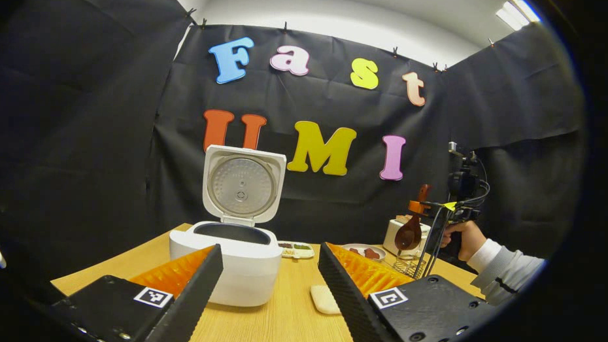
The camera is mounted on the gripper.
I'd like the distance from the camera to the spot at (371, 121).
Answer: 1050 millimeters.
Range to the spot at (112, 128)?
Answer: 550 millimeters.
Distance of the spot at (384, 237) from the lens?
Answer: 1100 millimeters.
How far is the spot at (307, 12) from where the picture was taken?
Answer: 1153 millimeters.
